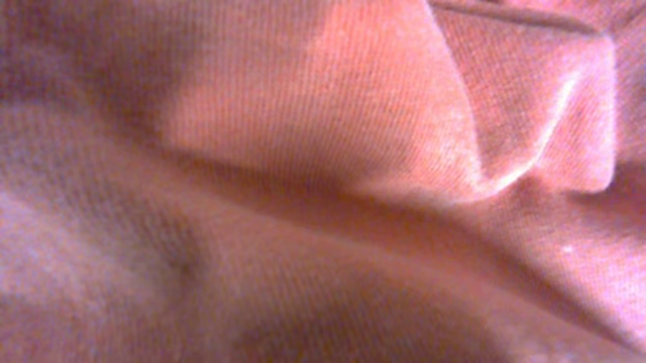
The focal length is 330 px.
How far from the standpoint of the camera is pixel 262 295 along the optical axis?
6.0 cm

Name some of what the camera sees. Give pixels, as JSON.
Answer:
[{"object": "red shirt", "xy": [323, 182]}]

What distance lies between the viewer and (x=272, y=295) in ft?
0.198

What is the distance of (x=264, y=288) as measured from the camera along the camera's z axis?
0.199 feet
